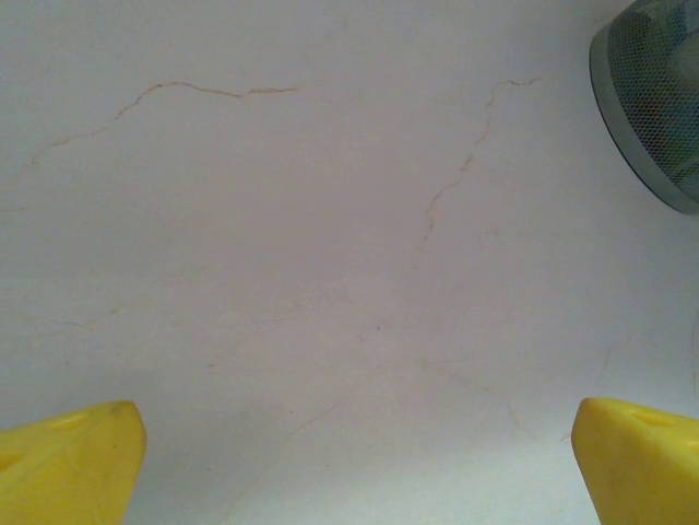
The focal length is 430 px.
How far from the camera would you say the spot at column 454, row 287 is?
about 24.6 cm

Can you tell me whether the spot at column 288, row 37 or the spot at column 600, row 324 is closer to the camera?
the spot at column 288, row 37

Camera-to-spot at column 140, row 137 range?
about 18.6 cm

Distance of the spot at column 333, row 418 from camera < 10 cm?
no

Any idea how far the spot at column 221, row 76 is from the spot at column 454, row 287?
about 16.7 cm

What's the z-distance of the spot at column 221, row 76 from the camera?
about 21.2 cm

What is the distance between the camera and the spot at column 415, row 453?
about 20.6 cm

